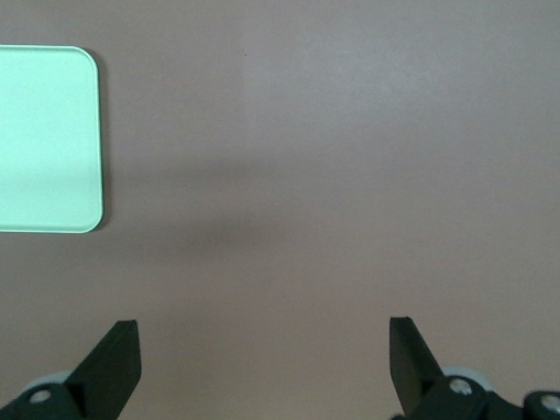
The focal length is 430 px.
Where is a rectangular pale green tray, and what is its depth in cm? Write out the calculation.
Location: (20, 163)
Opposite edges: (20, 46), (20, 231)
Size in the image = 231 - 46 = 185 px
Physical size ≈ 26.7 cm
Distance = focal length * physical size / size in the image = 430 * 26.7 / 185 = 62.1 cm
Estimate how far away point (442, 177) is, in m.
0.615
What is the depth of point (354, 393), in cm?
66.2
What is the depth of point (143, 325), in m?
0.649
